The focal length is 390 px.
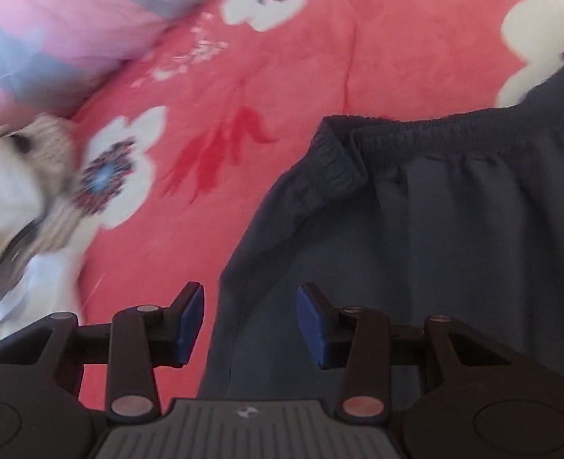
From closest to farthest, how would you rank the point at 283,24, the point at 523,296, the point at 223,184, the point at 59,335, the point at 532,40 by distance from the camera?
the point at 59,335
the point at 523,296
the point at 532,40
the point at 223,184
the point at 283,24

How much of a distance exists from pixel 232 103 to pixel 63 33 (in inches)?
14.93

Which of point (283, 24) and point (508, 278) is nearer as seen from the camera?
point (508, 278)

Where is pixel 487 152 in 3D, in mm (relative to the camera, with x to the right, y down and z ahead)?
(128, -45, 215)

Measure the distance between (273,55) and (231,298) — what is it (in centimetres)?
29.3

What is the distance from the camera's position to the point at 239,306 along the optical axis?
0.26 metres

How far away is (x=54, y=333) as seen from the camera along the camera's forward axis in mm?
75

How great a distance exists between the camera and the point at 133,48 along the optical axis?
0.61m

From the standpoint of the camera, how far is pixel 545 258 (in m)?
0.16

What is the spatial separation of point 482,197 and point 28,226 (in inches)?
20.38

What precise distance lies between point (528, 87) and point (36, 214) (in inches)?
22.04

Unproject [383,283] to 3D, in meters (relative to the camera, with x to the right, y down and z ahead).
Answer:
(0.056, 0.030, 0.209)

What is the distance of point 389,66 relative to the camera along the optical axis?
0.32 metres

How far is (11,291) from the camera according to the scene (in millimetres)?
382

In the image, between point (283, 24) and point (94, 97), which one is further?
point (94, 97)

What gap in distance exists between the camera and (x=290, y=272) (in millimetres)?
250

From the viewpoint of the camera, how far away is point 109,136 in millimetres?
536
